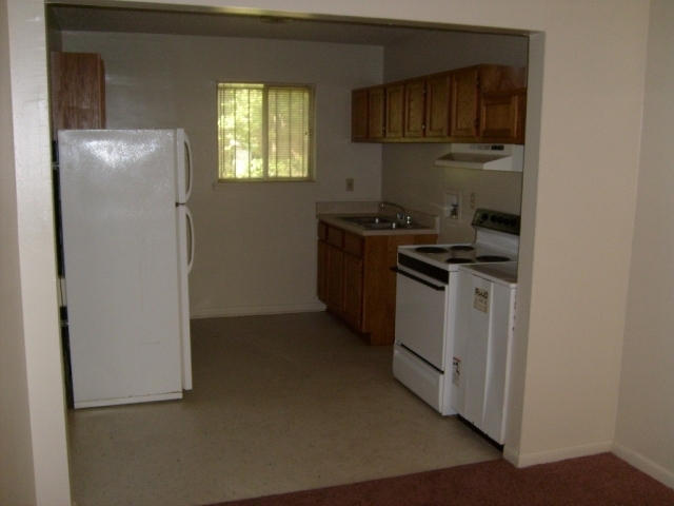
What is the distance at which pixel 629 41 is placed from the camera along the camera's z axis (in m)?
3.08

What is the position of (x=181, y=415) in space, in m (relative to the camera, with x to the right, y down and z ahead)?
(-0.90, 0.94, 3.82)

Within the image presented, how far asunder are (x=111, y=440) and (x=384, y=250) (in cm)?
240

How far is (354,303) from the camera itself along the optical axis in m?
5.23

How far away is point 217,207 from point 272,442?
2853 millimetres

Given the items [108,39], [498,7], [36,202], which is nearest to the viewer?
[36,202]

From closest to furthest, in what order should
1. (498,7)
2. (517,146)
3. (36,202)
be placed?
(36,202)
(498,7)
(517,146)

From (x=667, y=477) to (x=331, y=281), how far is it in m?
3.24

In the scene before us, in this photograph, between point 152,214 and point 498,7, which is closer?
point 498,7

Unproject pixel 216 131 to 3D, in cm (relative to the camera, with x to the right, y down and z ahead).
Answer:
(-105, -106, 577)

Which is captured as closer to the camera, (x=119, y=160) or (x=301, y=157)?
(x=119, y=160)

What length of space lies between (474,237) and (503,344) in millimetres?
1512

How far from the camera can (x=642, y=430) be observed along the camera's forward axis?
321 cm

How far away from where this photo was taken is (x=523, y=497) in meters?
2.94

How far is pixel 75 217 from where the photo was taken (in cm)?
372

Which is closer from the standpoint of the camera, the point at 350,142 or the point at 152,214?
the point at 152,214

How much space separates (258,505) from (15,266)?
55.8 inches

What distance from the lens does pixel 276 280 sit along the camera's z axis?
6.12m

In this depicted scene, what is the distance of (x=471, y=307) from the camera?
352cm

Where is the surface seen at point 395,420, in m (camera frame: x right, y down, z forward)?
(0.33, 0.95, 3.78)

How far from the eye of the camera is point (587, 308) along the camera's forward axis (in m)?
3.22

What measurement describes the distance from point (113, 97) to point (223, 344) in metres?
2.23

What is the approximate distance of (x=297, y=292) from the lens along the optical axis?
6199mm
